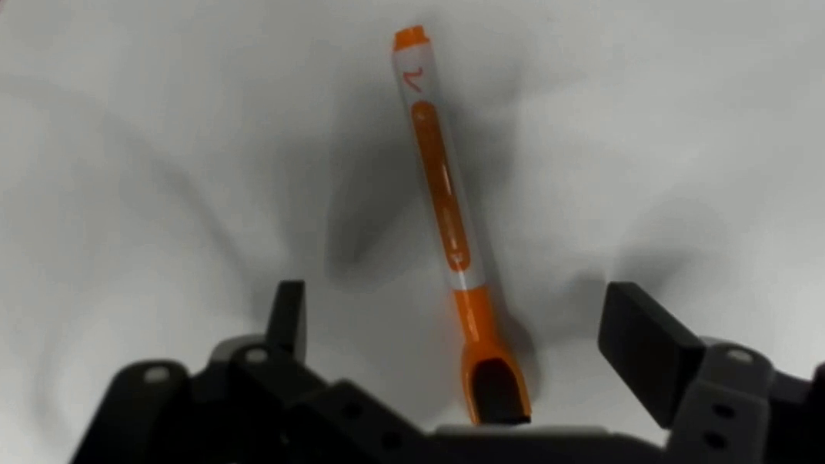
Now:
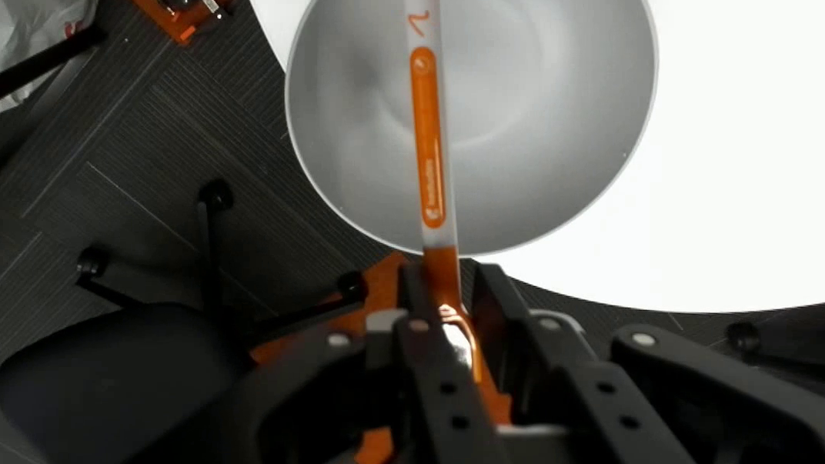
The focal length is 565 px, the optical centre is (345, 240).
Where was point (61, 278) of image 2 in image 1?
out of view
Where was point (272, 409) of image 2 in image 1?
on the gripper
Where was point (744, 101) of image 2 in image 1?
out of view
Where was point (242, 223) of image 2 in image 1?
out of view
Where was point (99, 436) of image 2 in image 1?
out of view
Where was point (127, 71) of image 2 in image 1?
hidden
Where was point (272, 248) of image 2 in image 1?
out of view
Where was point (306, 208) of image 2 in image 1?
out of view
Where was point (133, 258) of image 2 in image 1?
out of view
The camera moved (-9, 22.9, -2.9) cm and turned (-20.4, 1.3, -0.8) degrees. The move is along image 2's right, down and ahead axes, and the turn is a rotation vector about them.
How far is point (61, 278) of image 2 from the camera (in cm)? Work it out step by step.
In image 1: out of view, so can't triangulate
Estimated depth ≈ 142.0 cm
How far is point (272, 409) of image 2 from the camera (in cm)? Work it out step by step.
In image 1: it moves with the camera, so can't triangulate
Estimated depth ≈ 9.8 cm
